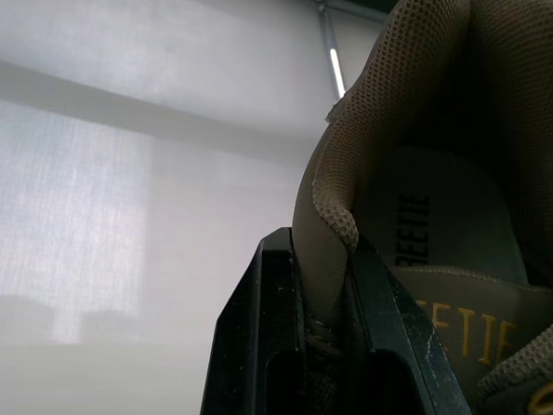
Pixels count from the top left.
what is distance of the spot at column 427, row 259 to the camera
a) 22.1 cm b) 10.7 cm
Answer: b
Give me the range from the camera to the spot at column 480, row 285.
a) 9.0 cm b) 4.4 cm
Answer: a
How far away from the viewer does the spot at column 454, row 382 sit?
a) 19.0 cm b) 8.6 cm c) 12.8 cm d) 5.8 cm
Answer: d
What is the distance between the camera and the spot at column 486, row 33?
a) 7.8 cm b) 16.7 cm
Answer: a
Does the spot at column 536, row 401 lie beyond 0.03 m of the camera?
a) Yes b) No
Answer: a
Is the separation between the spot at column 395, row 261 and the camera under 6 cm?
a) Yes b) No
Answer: b
